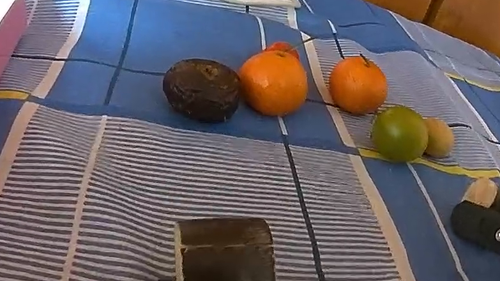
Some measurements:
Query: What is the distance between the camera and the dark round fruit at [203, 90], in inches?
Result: About 7.4 in.
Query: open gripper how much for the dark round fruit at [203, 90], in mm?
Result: Approximately 38 mm.
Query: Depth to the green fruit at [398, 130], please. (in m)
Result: It's 0.200 m away.
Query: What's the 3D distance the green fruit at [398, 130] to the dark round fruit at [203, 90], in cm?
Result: Around 10.9 cm, point to point.
